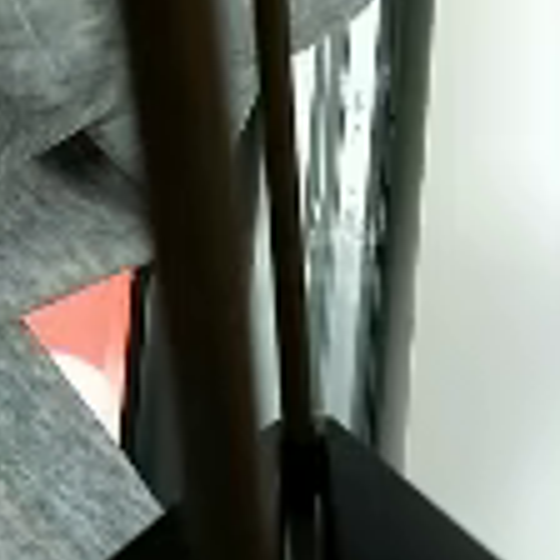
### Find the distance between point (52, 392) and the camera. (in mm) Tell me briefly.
The estimated depth of point (52, 392) from the camera is 273 millimetres.

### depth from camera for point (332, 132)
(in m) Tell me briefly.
The z-distance from the camera to point (332, 132) is 0.304 metres.

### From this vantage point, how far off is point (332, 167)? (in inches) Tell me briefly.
The range from the camera to point (332, 167) is 12.0 inches.

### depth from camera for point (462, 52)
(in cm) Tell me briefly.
The camera sees point (462, 52) at a depth of 31.7 centimetres.

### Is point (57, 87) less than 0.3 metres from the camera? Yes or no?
yes

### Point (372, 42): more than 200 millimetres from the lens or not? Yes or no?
yes

